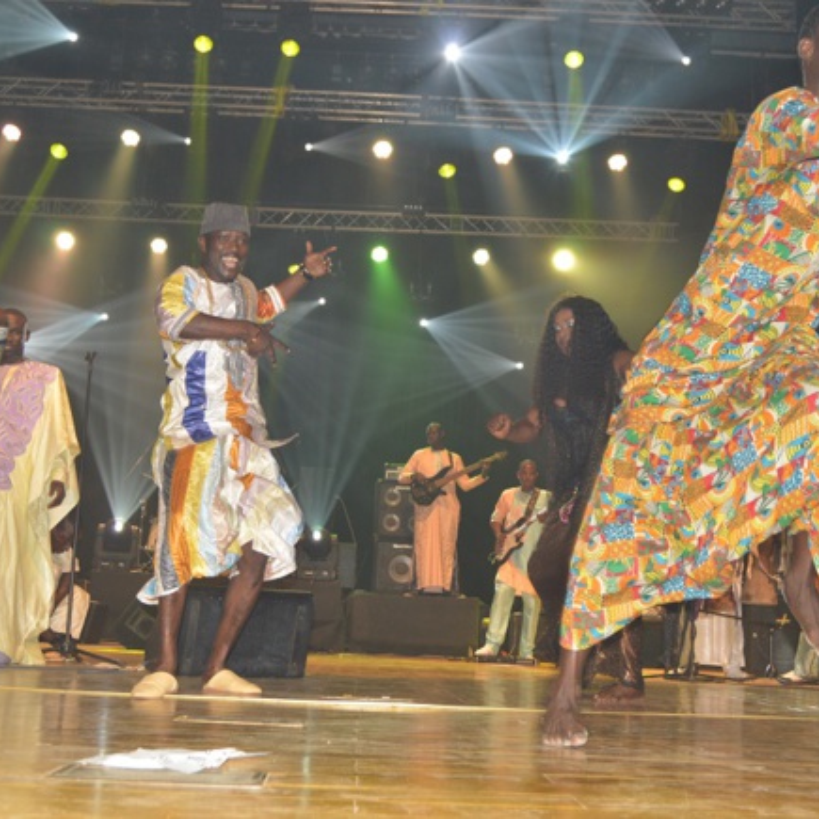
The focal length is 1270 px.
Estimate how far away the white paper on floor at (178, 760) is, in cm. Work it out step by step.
Edge pixels: (83, 759), (256, 757)
Physical size ~ 30.7 cm
Size in the image = sqrt((256 - 83)**2 + (759 - 757)**2) = 173 px
Depth = focal length * physical size / size in the image = 1270 * 30.7 / 173 = 225.4 cm
